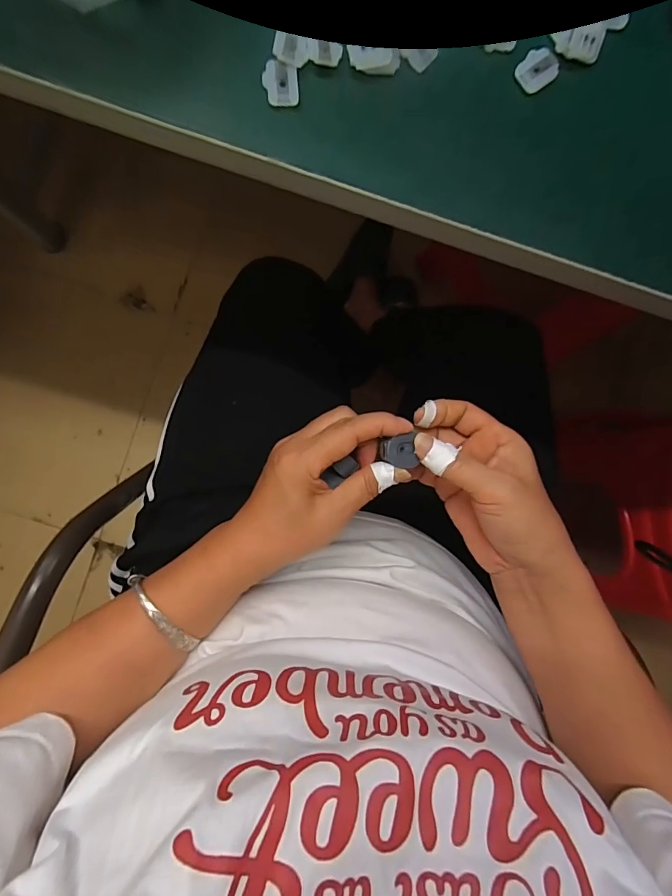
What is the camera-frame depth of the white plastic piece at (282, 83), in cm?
21.6
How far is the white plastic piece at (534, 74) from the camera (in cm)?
22.6
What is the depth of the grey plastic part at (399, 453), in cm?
28.5
